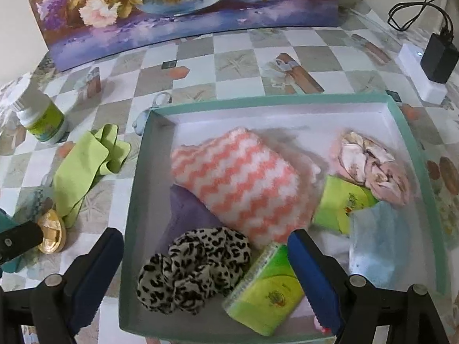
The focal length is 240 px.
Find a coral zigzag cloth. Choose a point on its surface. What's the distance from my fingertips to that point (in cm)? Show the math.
Where the fingertips would meet: at (204, 230), depth ≈ 12.9 cm
Coral zigzag cloth: at (256, 187), depth ≈ 19.4 cm
Forward = object depth - fingertip depth = 19.4 - 12.9 = 6.5 cm
Right of the fingertips ≈ 4.3 cm
Down from the fingertips ≈ -1.7 cm
Straight-line distance = √(forward² + right² + down²) = √(6.5² + 4.3² + (-1.7)²) = 8.0 cm
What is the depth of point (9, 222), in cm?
22.3
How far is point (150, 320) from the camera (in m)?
0.181
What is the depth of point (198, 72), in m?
0.338
